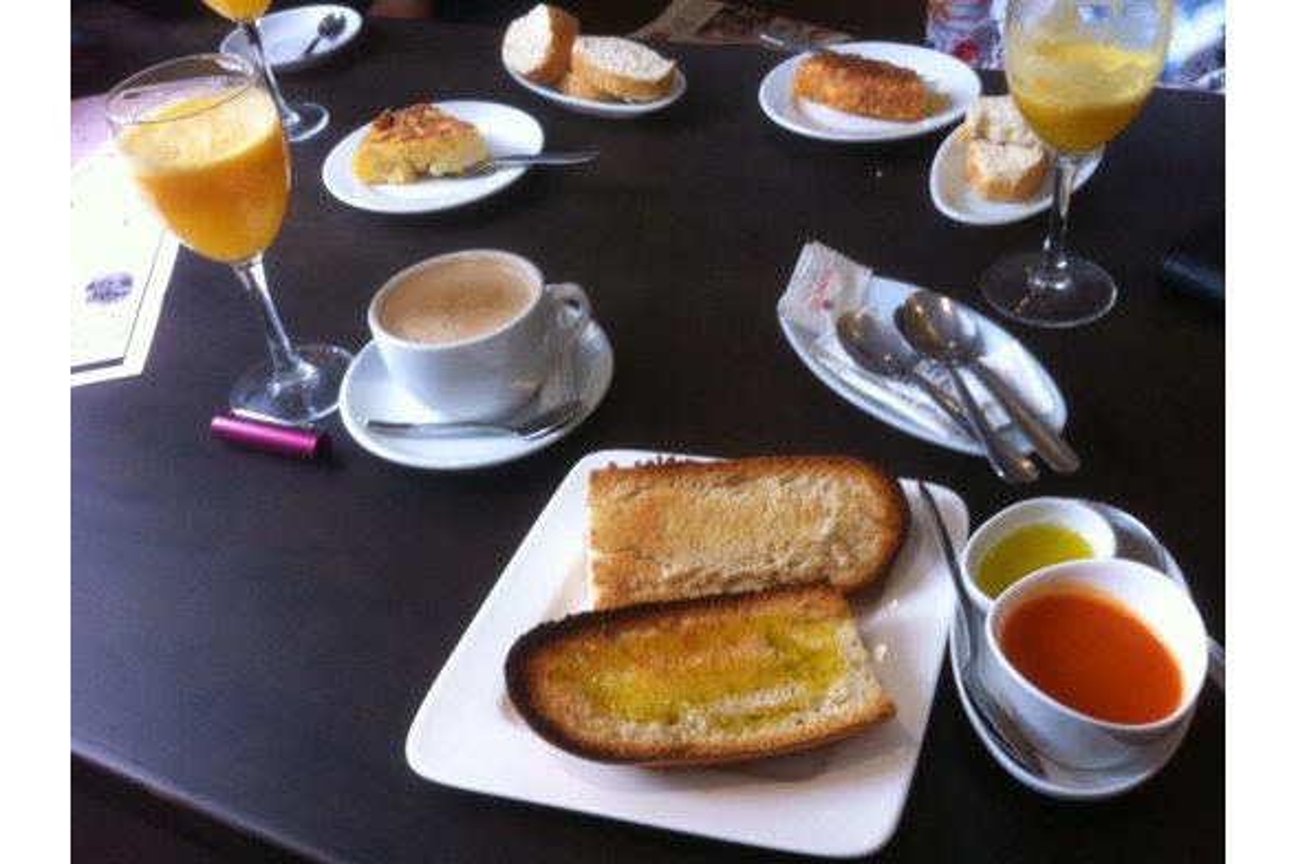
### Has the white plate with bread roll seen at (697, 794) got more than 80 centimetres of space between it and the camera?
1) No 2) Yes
1

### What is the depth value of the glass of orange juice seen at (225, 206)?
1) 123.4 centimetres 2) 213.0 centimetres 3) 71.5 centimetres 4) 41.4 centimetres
3

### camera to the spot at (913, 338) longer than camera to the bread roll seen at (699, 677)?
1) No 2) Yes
2

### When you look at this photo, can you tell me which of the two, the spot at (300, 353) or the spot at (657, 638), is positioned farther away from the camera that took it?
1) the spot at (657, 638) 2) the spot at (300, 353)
2

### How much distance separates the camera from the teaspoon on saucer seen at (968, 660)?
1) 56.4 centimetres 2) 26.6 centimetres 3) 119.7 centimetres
1

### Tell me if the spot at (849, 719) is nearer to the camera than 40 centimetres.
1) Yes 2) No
2

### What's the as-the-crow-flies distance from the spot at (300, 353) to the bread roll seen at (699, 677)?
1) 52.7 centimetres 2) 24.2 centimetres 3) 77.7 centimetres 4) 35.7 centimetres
4

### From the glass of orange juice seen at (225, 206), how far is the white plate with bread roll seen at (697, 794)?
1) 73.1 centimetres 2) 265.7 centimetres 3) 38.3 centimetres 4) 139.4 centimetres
3

